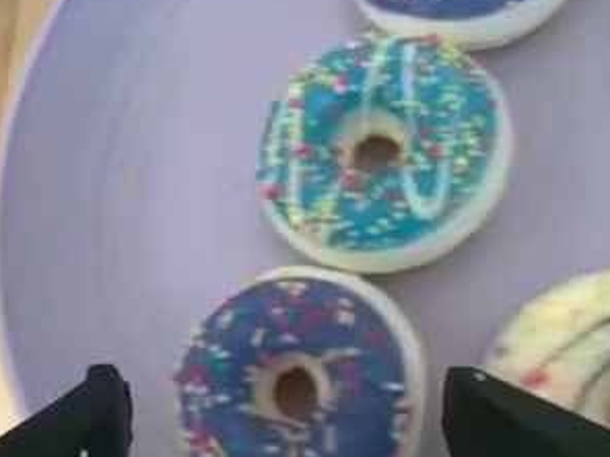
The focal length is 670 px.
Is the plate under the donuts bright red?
No, the surface under them is a pale lavender-grey.
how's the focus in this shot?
soft and blurry overall
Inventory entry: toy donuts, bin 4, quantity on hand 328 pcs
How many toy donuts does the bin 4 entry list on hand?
The entry lists 328 pcs on hand.
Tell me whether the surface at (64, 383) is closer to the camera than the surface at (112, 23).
Yes
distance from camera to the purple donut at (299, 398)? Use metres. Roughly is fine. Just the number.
0.12
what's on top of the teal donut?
multicolored sprinkles and pale icing stripes
